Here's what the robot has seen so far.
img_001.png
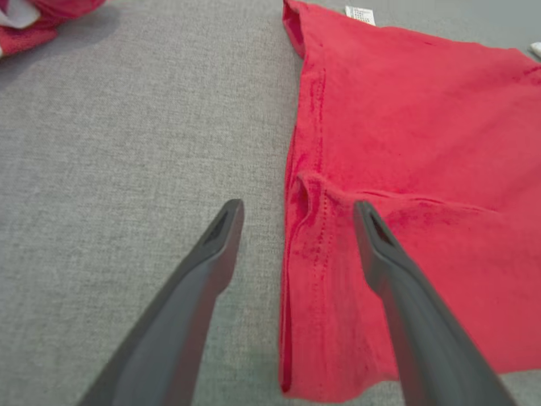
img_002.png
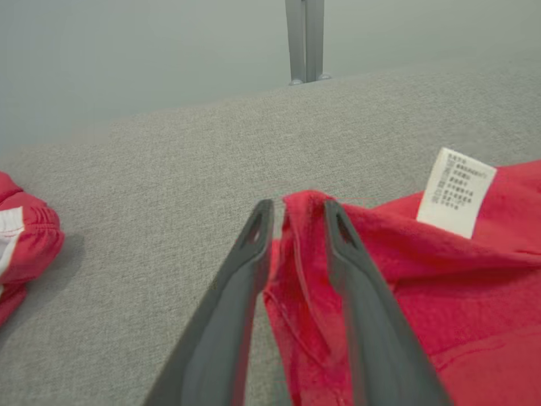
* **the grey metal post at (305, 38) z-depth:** 561 millimetres.
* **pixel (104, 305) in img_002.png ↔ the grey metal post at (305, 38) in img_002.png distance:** 591 millimetres.
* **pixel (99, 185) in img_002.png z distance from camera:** 229 millimetres.
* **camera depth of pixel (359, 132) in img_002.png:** 232 millimetres.
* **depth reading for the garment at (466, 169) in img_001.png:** 168 millimetres.
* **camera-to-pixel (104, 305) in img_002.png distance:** 158 millimetres.
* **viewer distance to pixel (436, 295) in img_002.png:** 132 millimetres.
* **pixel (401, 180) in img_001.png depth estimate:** 157 millimetres.
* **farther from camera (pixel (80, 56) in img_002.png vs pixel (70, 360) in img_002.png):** Pixel (80, 56) in img_002.png.
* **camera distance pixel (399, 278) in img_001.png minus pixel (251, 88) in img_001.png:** -96 millimetres.
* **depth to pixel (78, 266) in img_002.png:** 177 millimetres.
